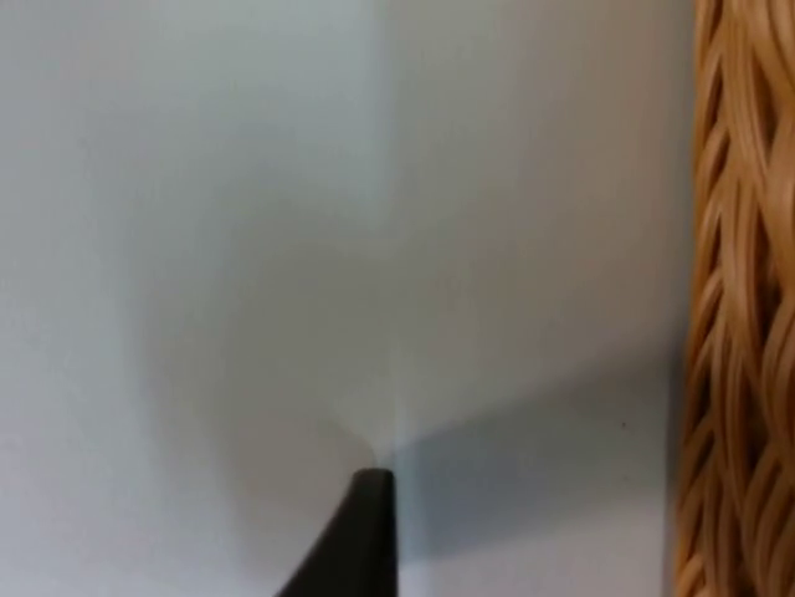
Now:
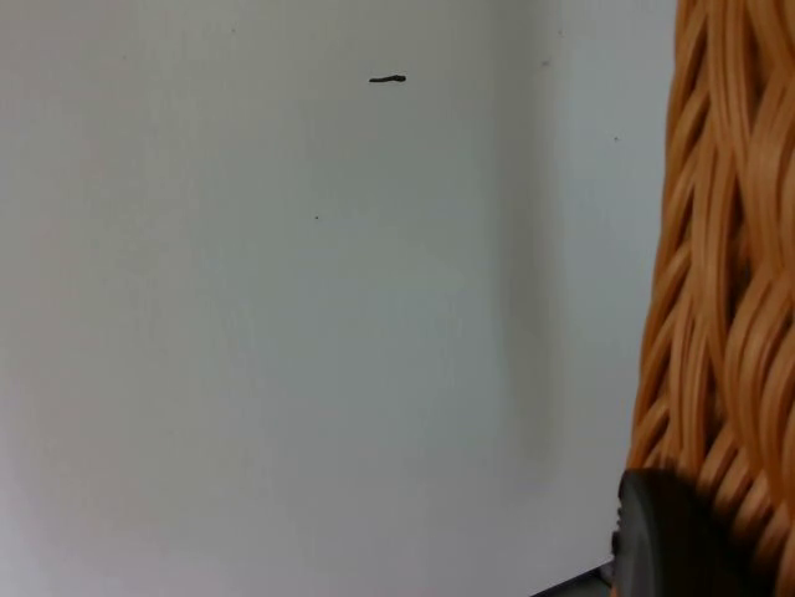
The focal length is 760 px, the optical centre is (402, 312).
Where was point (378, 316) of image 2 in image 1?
out of view
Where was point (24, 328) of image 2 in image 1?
out of view
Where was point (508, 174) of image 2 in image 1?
out of view
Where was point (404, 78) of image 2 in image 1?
out of view
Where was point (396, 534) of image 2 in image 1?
out of view
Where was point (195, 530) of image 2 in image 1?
out of view
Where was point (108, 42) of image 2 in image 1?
out of view
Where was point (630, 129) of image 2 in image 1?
out of view
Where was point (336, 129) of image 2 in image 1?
out of view
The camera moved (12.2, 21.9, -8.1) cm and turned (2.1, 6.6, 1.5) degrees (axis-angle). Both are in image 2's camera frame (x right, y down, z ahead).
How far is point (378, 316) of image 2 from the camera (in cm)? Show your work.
In image 1: out of view, so can't triangulate
Depth ~ 29.8 cm
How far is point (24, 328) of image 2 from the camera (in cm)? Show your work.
In image 1: out of view, so can't triangulate
Depth ~ 25.0 cm
